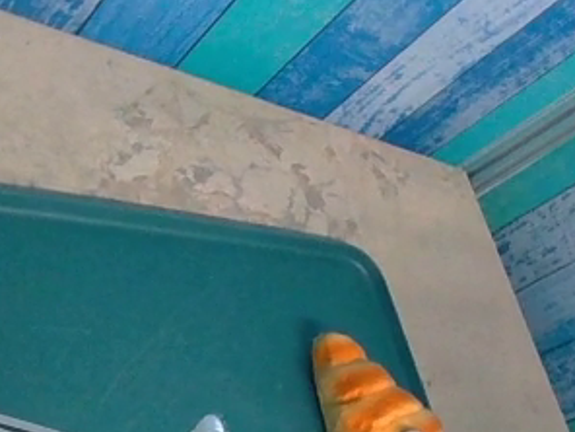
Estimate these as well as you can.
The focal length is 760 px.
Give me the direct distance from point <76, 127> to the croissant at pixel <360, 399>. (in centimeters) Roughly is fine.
About 26 cm apart.
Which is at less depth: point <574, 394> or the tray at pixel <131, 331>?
Pretty sure it's the tray at pixel <131, 331>.
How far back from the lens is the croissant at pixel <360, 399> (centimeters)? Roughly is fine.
Depth: 50 cm.
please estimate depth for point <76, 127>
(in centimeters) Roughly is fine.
Around 51 cm.
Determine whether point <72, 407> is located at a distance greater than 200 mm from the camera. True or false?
true
